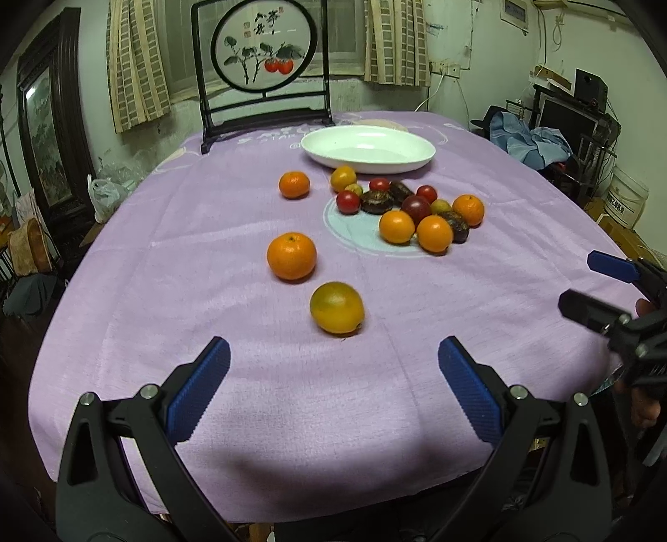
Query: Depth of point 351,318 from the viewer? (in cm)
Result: 17.6 centimeters
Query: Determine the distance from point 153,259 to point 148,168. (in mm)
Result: 1302 millimeters
